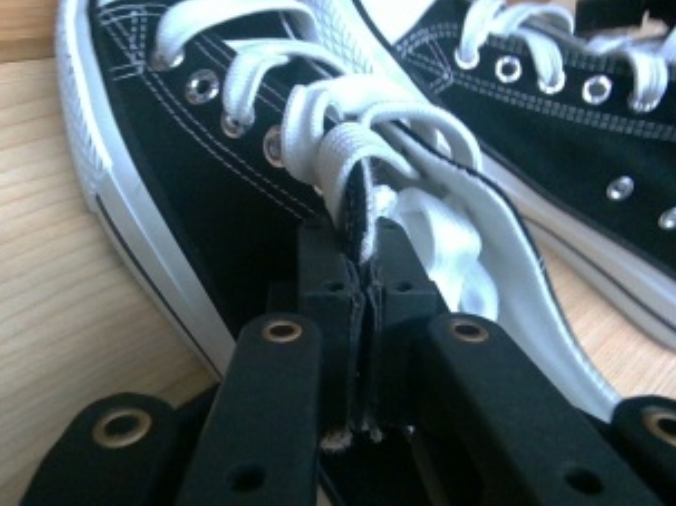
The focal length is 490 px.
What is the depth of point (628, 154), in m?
0.17
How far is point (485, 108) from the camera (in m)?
0.18
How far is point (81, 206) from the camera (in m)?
0.15
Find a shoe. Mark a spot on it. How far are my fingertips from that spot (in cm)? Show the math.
Where the fingertips would meet: pixel (342, 271), depth ≈ 11.4 cm
Shoe: pixel (233, 139), depth ≈ 12.3 cm
Ahead = object depth - fingertip depth = 12.3 - 11.4 = 0.9 cm
Right of the fingertips ≈ -2.7 cm
Down from the fingertips ≈ -3.3 cm
Straight-line distance = √(ahead² + right² + down²) = √(0.9² + (-2.7)² + (-3.3)²) = 4.4 cm
